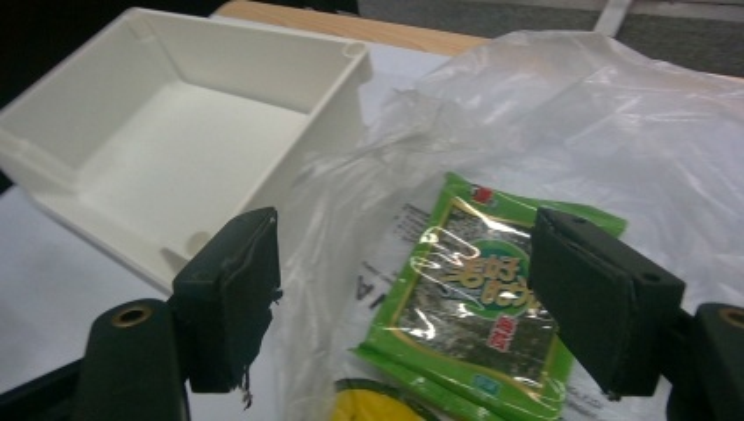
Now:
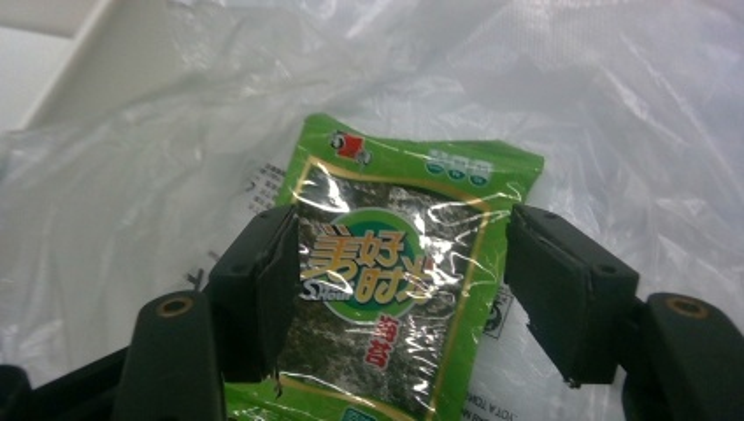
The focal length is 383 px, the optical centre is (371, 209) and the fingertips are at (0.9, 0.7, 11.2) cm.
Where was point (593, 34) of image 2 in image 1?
[670, 139]
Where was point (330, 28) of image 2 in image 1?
[473, 116]
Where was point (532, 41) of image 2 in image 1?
[626, 139]
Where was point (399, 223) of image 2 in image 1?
[516, 252]
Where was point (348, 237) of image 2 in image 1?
[476, 257]
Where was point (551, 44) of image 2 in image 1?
[640, 142]
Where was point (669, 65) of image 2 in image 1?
[724, 164]
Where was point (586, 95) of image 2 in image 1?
[663, 179]
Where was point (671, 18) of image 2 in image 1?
[725, 135]
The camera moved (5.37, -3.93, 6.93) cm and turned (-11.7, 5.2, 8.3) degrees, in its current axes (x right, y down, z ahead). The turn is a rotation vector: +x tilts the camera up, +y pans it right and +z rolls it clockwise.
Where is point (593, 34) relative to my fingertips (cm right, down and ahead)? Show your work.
Match in image 1: (670, 139)
Lens distortion: small, but the parallax is too slight for a reliable depth
Estimated depth ≈ 13.7 cm
Right of the camera ≈ 8.1 cm
Down from the camera ≈ -6.4 cm
Offset = (right, down, depth) − fingertips = (8.1, -6.4, 13.7) − (0.9, 0.7, 11.2) = (7.2, -7.1, 2.5) cm
Between the fingers? no
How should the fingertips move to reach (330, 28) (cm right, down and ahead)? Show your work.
Match in image 1: (473, 116)
Lens distortion: small
With the camera's turn undone = (473, 116) rotated by (11.7, -5.2, -8.3) degrees = (422, 18)
Shift in x = 422 − 330 = 92 px
Pixels from centre = 422 − 371 = 51 px
Depth = (focal length × move right − pixels from centre × move ahead) ÷ shift = (383 × 5.37 − 51 × 6.93) ÷ 92 = (2056.71 − 353.43) ÷ 92 = 1703.28 ÷ 92 = 18.5 cm
Right of the camera = (x − centre x) × depth ÷ focal length = (330 − 371) × 18.5 ÷ 383 = -2.0 cm
Down from the camera = (y − centre y) × depth ÷ focal length = (28 − 209) × 18.5 ÷ 383 = -8.7 cm
Offset = (right, down, depth) − fingertips = (-2.0, -8.7, 18.5) − (0.9, 0.7, 11.2) = (-2.9, -9.4, 7.3) cm
Between the fingers? no
